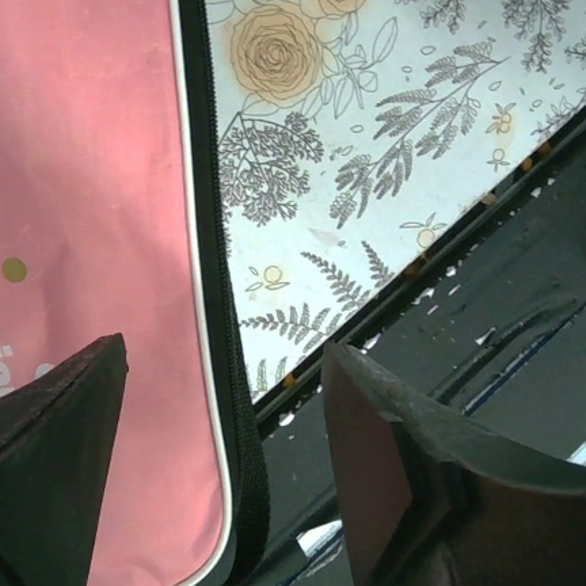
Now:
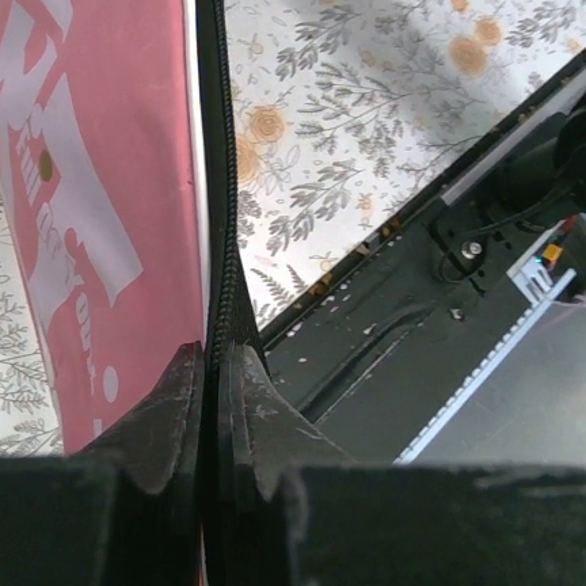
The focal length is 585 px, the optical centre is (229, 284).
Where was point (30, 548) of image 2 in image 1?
on the gripper
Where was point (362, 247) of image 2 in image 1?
[489, 196]
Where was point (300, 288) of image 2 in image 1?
[381, 278]
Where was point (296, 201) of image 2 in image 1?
[385, 126]
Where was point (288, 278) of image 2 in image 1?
[362, 264]
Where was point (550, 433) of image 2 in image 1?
out of view
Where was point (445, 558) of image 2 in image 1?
on the gripper
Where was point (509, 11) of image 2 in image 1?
out of view
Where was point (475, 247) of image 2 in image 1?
out of view
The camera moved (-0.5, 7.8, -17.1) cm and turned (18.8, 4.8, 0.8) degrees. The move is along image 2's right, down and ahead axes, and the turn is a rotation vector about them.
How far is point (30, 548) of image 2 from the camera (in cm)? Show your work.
Match in image 1: it moves with the camera, so can't triangulate
Estimated depth ≈ 3.1 cm
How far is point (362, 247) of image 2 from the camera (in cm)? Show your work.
Match in image 1: (489, 196)
Lens distortion: small
Corrected for the turn = (489, 196) rotated by (-18.8, -4.8, -0.8) degrees = (433, 386)
Shift in y = 386 - 247 = 139 px
Pixels from centre = 386 - 284 = 102 px
Depth = (focal length * move down - pixels from centre * move ahead) / shift = (585 * 7.8 - 102 * (-17.1)) / 139 = (4563 - (-1744.2)) / 139 = 6307.2 / 139 = 45.4 cm
